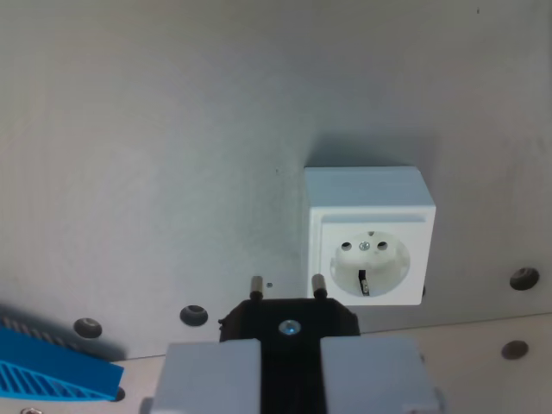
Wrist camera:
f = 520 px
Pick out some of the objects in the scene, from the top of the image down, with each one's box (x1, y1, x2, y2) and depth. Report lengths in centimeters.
white power socket: [305, 166, 436, 305], 27.2 cm
blue plastic part: [0, 329, 123, 401], 31.8 cm

